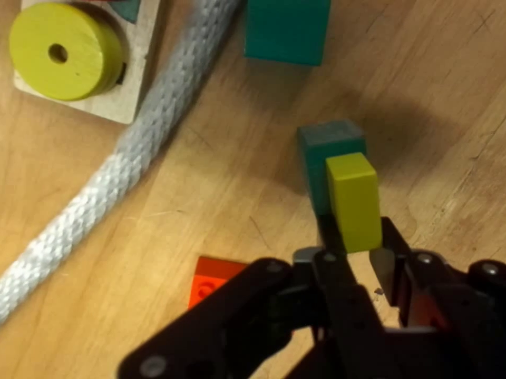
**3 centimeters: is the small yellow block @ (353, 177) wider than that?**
nope

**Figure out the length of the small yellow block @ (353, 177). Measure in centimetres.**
4.0 centimeters

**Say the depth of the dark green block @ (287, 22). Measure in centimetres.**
16.0 centimeters

